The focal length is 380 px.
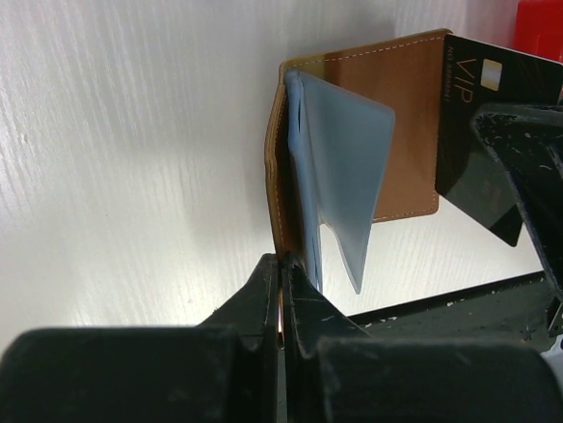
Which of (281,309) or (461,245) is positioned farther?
(461,245)

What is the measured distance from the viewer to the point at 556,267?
0.426 ft

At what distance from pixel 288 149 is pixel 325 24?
8.5 cm

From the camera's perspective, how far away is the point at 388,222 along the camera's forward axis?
0.26 meters

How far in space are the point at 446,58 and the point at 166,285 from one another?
7.56 inches

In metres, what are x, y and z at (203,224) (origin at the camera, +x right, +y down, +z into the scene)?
(-0.044, 0.007, 0.213)

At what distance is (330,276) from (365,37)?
153 millimetres

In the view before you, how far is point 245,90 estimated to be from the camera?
0.602 ft

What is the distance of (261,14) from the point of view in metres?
0.17

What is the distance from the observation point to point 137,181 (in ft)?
0.62

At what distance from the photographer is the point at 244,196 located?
212mm

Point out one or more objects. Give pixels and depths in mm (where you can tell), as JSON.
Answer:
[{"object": "black credit card", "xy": [456, 147], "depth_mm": 185}, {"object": "pale blue plastic sleeves", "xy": [347, 176]}]

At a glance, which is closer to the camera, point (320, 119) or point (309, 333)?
point (309, 333)

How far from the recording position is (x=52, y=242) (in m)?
0.19

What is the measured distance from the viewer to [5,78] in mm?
152

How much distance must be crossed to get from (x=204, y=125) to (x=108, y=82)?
0.05m

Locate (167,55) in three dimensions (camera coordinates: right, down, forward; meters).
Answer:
(-0.050, -0.069, 0.166)

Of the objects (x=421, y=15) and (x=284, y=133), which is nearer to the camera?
(x=284, y=133)
